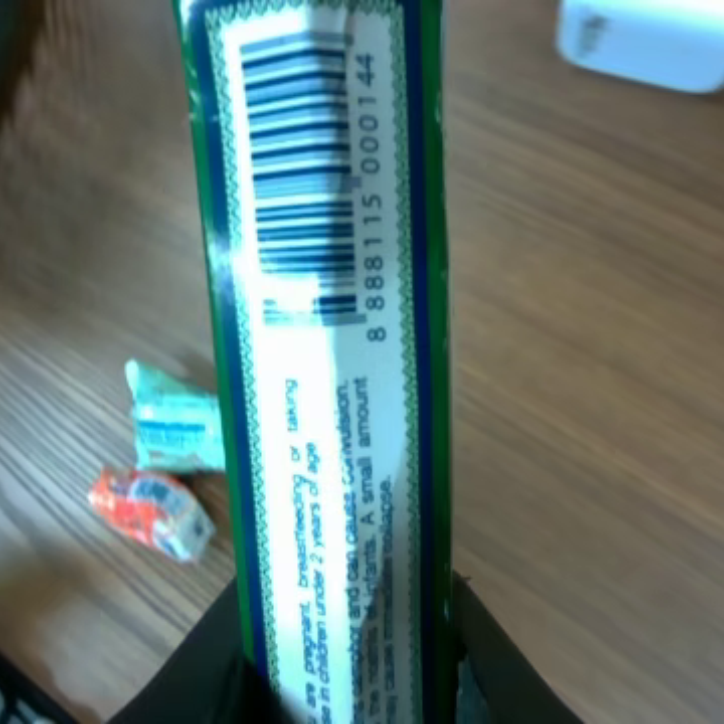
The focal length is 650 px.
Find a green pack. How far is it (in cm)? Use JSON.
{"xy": [314, 93], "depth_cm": 5.2}
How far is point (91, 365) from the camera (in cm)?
46.5
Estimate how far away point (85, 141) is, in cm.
46.7
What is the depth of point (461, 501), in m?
0.39
